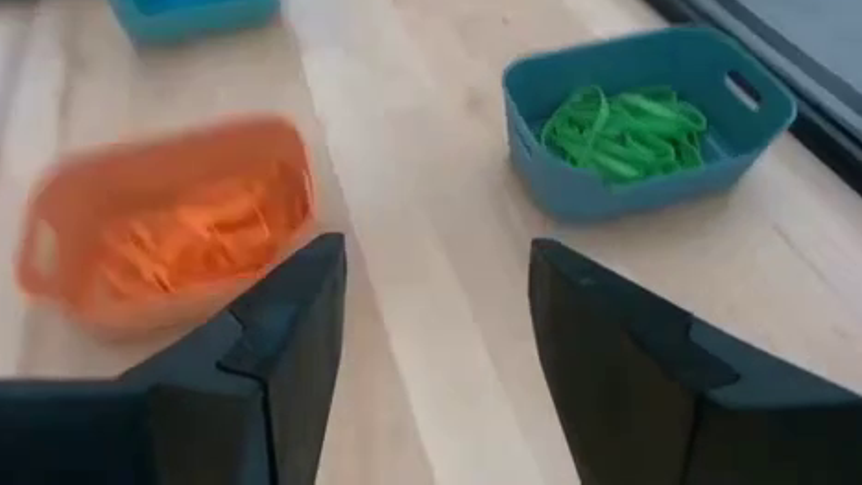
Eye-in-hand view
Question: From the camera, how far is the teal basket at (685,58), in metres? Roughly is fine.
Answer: approx. 0.40 m

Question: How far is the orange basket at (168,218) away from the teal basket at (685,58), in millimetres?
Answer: approx. 346 mm

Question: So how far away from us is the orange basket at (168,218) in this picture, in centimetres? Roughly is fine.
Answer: approx. 36 cm

